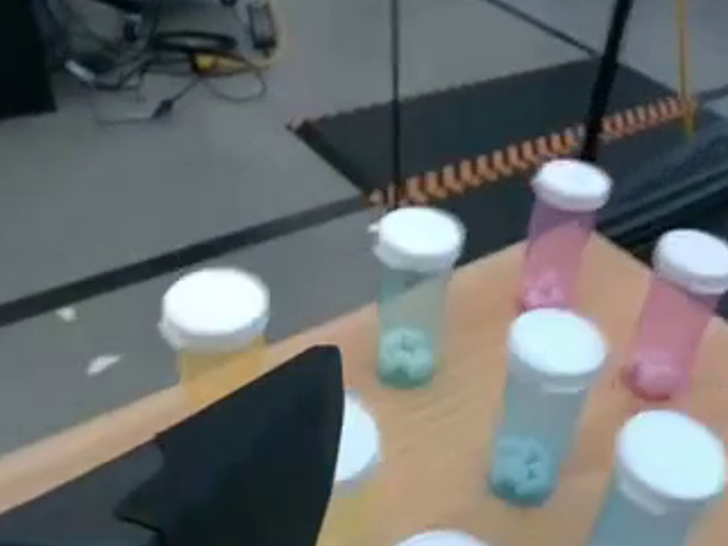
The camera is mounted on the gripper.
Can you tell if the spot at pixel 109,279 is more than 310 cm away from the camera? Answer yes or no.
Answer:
No
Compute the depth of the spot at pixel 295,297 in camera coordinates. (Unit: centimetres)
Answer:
162.9 cm.
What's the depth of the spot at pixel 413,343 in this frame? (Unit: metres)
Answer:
Somewhere near 0.254 m.
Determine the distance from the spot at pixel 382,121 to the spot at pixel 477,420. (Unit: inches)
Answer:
Straight line: 81.9 in.
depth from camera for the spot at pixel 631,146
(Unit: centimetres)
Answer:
Looks like 219.7 cm.
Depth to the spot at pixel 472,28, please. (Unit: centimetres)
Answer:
Roughly 293.8 cm from the viewpoint.
